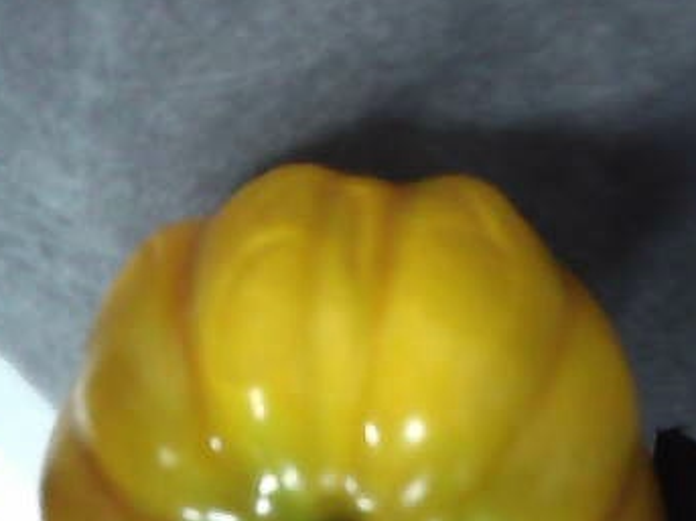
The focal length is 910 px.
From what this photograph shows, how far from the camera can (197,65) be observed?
142 mm

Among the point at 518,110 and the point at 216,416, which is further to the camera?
the point at 518,110

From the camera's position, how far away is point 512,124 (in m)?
0.138

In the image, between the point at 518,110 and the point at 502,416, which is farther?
the point at 518,110

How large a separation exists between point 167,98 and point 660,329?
86 mm

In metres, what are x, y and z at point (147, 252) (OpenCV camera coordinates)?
(-0.027, -0.001, 0.121)

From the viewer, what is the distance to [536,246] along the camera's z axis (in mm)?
113

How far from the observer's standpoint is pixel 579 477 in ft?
0.333

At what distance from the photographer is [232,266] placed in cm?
10.7

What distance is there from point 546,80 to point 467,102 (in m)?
0.012

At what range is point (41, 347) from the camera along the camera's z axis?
16.7 centimetres

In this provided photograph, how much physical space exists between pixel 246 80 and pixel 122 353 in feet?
0.172

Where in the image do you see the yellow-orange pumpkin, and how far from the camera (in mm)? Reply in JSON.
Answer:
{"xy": [358, 428], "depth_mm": 99}

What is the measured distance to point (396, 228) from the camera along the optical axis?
110mm

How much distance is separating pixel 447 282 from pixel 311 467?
2.5cm

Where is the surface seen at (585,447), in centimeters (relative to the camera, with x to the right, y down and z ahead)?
(2.6, 2.1, 10.3)

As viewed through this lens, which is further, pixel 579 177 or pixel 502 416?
pixel 579 177

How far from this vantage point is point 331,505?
0.332ft
